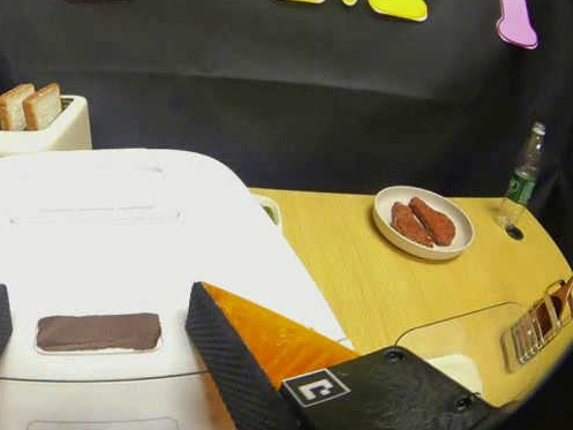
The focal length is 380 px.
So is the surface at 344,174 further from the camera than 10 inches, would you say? yes
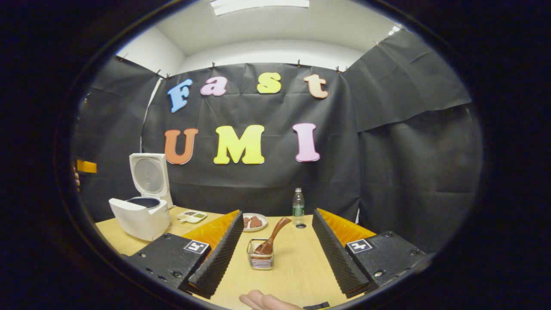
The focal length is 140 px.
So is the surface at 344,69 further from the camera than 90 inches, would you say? no
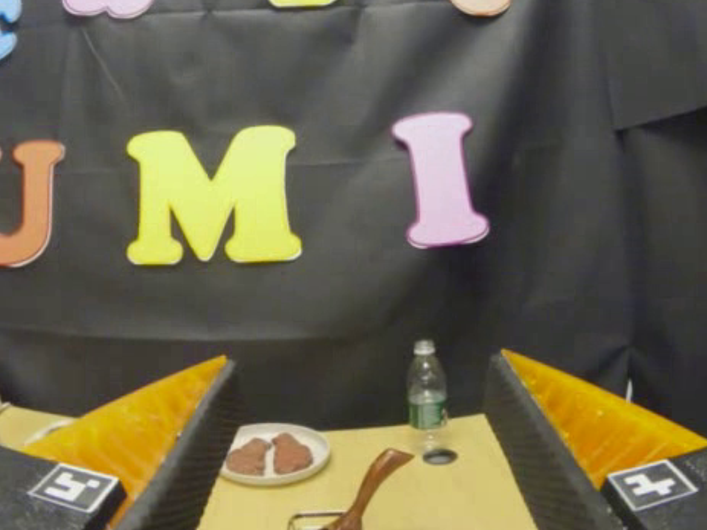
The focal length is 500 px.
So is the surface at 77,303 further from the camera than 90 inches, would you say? no
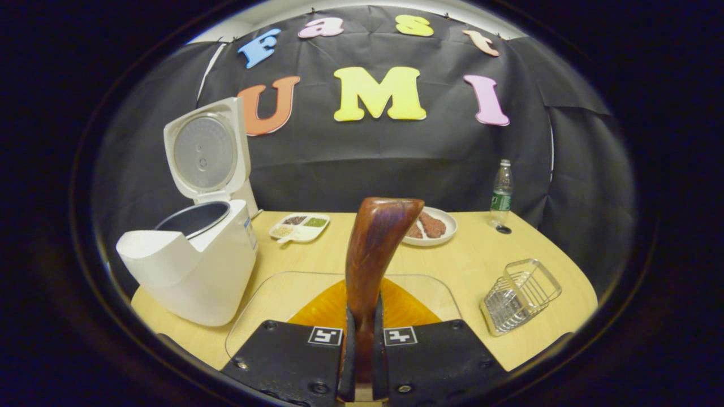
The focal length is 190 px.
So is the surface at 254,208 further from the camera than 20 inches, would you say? yes
